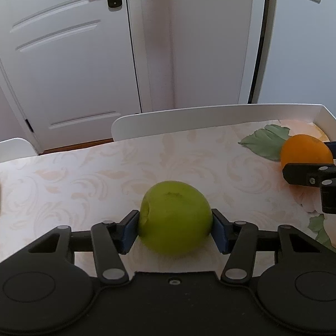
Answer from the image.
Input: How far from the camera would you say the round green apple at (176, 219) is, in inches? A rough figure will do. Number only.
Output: 5
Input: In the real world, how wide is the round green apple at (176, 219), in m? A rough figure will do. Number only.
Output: 0.05
